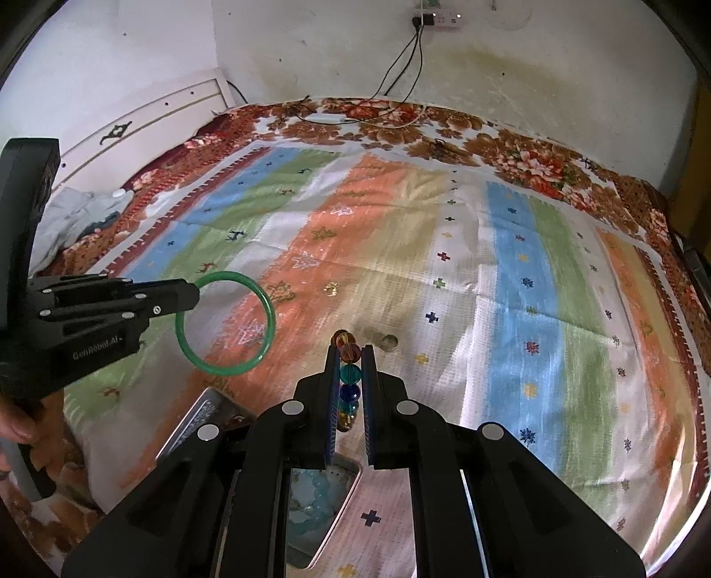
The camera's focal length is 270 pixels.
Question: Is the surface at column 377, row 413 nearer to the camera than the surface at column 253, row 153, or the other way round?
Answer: the surface at column 377, row 413

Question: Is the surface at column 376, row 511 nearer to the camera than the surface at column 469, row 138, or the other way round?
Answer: the surface at column 376, row 511

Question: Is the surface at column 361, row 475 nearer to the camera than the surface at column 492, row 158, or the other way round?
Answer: the surface at column 361, row 475

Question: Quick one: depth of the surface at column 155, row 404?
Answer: around 23.1 cm

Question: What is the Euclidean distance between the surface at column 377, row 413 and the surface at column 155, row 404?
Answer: around 29.6 cm

